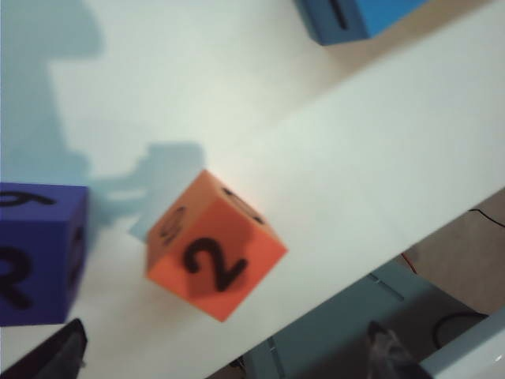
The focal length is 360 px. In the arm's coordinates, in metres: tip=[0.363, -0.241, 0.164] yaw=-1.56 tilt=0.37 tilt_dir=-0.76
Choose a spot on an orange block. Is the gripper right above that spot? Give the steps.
Orange block: at (215, 247)
Spot straight below the gripper: (196, 231)
Offset right in the picture ≈ 0.009 m
Offset up in the picture ≈ -0.009 m
Picture right, in the arm's axes = (cos(yaw), sin(yaw)) = (cos(-1.56), sin(-1.56)) = (0.011, -1.000)
Picture up, in the arm's axes = (-sin(yaw), cos(yaw)) = (1.000, 0.011)
Move = offset right · picture right + offset up · picture up = 0.009 · (0.011, -1.000) + (-0.009) · (1.000, 0.011) = (-0.009, -0.009) m
Target = tip + move = (0.363, -0.241) + (-0.009, -0.009) = (0.354, -0.250) m
Distance to move = √((-0.009)² + (-0.009)²) = 0.013 m
Lined up (within 0.02 m)? 0.013 < 0.02, so yes
